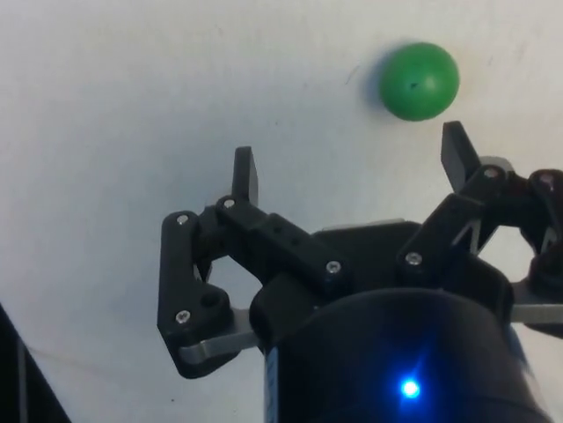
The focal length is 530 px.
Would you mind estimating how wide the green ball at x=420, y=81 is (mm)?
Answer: 44 mm
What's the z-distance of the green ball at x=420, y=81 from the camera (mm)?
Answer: 292 mm
